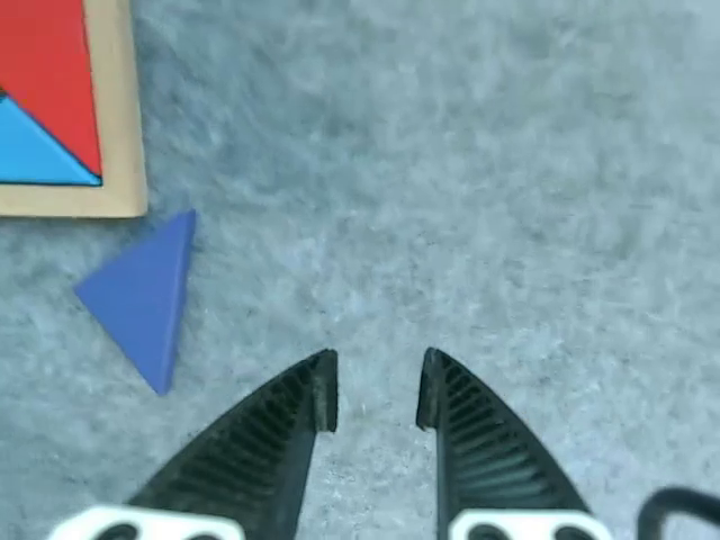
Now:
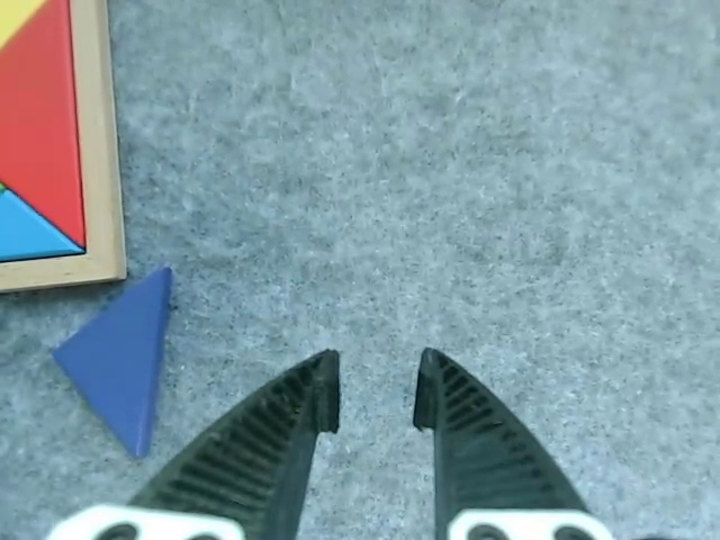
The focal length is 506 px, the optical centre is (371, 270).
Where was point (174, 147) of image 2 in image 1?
[201, 56]
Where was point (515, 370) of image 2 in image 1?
[546, 356]
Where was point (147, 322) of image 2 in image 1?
[171, 268]
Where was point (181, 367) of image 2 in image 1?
[205, 310]
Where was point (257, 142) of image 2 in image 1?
[301, 63]
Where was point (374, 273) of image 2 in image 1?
[416, 241]
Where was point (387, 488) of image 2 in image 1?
[398, 442]
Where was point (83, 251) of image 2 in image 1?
[100, 183]
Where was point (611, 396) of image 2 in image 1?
[636, 391]
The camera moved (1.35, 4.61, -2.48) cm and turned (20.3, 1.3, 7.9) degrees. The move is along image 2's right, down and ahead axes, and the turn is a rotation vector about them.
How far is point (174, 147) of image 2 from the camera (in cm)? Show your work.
In image 1: (201, 56)
Lens distortion: small
Corrected for the turn = (201, 56) rotated by (-20.3, -1.3, -7.9) degrees = (187, 269)
Parallax in y = 269 − 147 = 122 px
Pixels from centre = 269 − 270 = -1 px
Depth = (focal length × move down − pixels from centre × move ahead) ÷ parallax = (506 × 4.61 − (-1) × (-2.48)) ÷ 122 = (2332.66 − 2.48) ÷ 122 = 2330.18 ÷ 122 = 19.1 cm
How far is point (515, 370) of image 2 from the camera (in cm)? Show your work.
In image 1: (546, 356)
Lens distortion: small
Corrected for the turn = (546, 356) rotated by (-20.3, -1.3, -7.9) degrees = (579, 530)
Parallax in y = 530 − 370 = 160 px
Pixels from centre = 530 − 270 = 260 px
Depth = (focal length × move down − pixels from centre × move ahead) ÷ parallax = (506 × 4.61 − 260 × (-2.48)) ÷ 160 = (2332.66 − (-644.8)) ÷ 160 = 2977.46 ÷ 160 = 18.6 cm
